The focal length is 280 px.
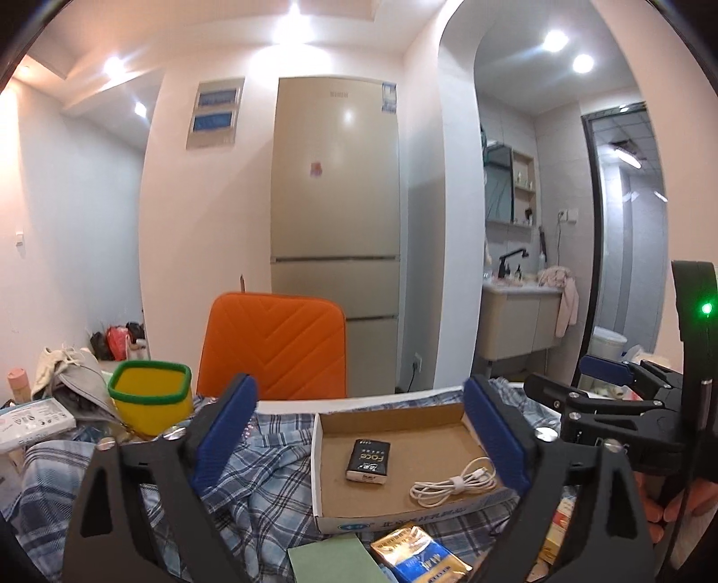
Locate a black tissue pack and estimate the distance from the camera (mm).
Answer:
[369, 461], 297 mm

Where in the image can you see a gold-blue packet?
(420, 559)

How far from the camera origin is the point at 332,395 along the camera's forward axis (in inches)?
19.81

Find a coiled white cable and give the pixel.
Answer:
[453, 485]

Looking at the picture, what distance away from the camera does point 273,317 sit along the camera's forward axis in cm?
55.5

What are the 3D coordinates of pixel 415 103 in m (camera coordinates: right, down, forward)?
(0.352, -1.186, 1.338)

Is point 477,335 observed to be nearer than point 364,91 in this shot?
No

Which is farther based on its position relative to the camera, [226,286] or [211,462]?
[226,286]

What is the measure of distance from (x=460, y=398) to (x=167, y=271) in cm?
161.4

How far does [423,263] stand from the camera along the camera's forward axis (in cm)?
145.1

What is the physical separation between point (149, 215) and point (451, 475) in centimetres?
182.4

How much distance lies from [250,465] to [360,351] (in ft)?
2.838

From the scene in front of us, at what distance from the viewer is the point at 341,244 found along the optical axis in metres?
1.045

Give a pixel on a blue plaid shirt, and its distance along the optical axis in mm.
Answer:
[251,489], 239 mm

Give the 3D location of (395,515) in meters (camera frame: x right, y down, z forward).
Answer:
(0.036, 0.206, 0.201)

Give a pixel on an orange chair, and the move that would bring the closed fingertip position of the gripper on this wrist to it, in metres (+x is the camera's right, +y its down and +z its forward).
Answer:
(278,345), offset (-0.162, 0.061, 0.416)

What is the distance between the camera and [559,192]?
1594mm

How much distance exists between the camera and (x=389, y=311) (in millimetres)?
1137

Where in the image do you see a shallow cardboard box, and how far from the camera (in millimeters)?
(391, 415), 381 millimeters

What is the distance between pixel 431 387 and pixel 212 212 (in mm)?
1539

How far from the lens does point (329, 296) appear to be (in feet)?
3.513

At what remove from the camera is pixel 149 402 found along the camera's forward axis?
27.7 centimetres
